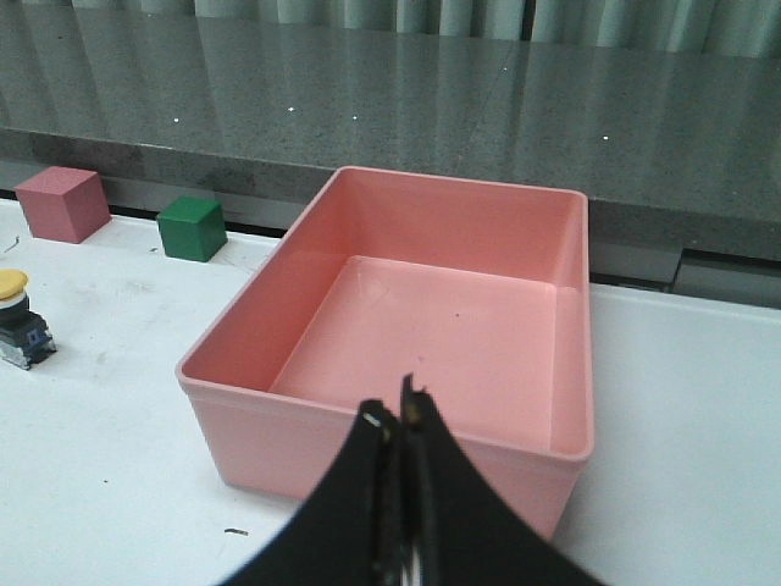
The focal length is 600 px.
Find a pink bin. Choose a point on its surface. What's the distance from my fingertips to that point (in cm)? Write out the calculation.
Where the fingertips would meet: pixel (402, 443), depth ≈ 11.7 cm
Pink bin: pixel (452, 281), depth ≈ 60.8 cm
Forward = object depth - fingertip depth = 60.8 - 11.7 = 49.1 cm
Right of the fingertips ≈ 6.3 cm
Down from the fingertips ≈ -2.9 cm
Straight-line distance = √(forward² + right² + down²) = √(49.1² + 6.3² + (-2.9)²) = 49.6 cm
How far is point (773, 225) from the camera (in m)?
0.534
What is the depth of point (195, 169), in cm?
65.4
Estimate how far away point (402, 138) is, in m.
0.687
